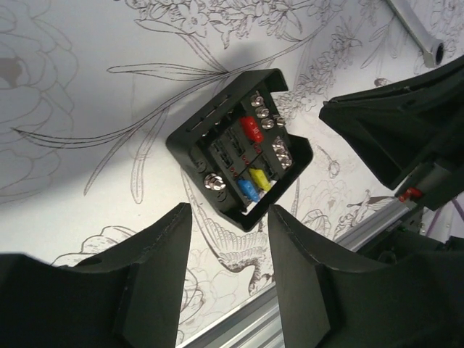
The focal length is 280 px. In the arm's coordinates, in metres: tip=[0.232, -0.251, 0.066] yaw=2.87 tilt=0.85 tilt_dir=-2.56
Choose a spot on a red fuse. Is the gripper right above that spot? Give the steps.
Red fuse: pixel (251, 130)
Going straight down, the gripper lands at: (169, 181)
Gap right in the picture ≈ 0.046 m
Gap up in the picture ≈ 0.035 m
Picture right, in the arm's axes = (cos(yaw), sin(yaw)) = (cos(2.87), sin(2.87)) = (-0.963, 0.268)
Picture up, in the arm's axes = (-sin(yaw), cos(yaw)) = (-0.268, -0.963)
Move = gap right * picture right + gap up * picture up = 0.046 * (-0.963, 0.268) + 0.035 * (-0.268, -0.963) = (-0.054, -0.021) m
Target = tip + move = (0.232, -0.251) + (-0.054, -0.021) = (0.178, -0.272) m
Distance to move = sqrt((-0.054)^2 + (-0.021)^2) = 0.058 m
Lined up (within 0.02 m)? 0.058 >= 0.02, so no
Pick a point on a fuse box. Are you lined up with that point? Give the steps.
Fuse box: pixel (234, 148)
Going straight down, the gripper lands at: (169, 181)
Gap right in the picture ≈ 0.038 m
Gap up in the picture ≈ 0.022 m
Picture right, in the arm's axes = (cos(yaw), sin(yaw)) = (cos(2.87), sin(2.87)) = (-0.963, 0.268)
Picture up, in the arm's axes = (-sin(yaw), cos(yaw)) = (-0.268, -0.963)
Move = gap right * picture right + gap up * picture up = 0.038 * (-0.963, 0.268) + 0.022 * (-0.268, -0.963) = (-0.042, -0.011) m
Target = tip + move = (0.232, -0.251) + (-0.042, -0.011) = (0.190, -0.262) m
Distance to move = sqrt((-0.042)^2 + (-0.011)^2) = 0.043 m
Lined up (within 0.02 m)? 0.043 >= 0.02, so no
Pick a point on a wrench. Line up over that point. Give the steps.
Wrench: pixel (432, 47)
Going straight down, the gripper lands at: (169, 181)
Gap right in the picture ≈ 0.379 m
Gap up in the picture ≈ 0.120 m
Picture right, in the arm's axes = (cos(yaw), sin(yaw)) = (cos(2.87), sin(2.87)) = (-0.963, 0.268)
Picture up, in the arm's axes = (-sin(yaw), cos(yaw)) = (-0.268, -0.963)
Move = gap right * picture right + gap up * picture up = 0.379 * (-0.963, 0.268) + 0.120 * (-0.268, -0.963) = (-0.397, -0.014) m
Target = tip + move = (0.232, -0.251) + (-0.397, -0.014) = (-0.165, -0.265) m
Distance to move = sqrt((-0.397)^2 + (-0.014)^2) = 0.397 m
Already lined up (within 0.02 m)? 0.397 >= 0.02, so no
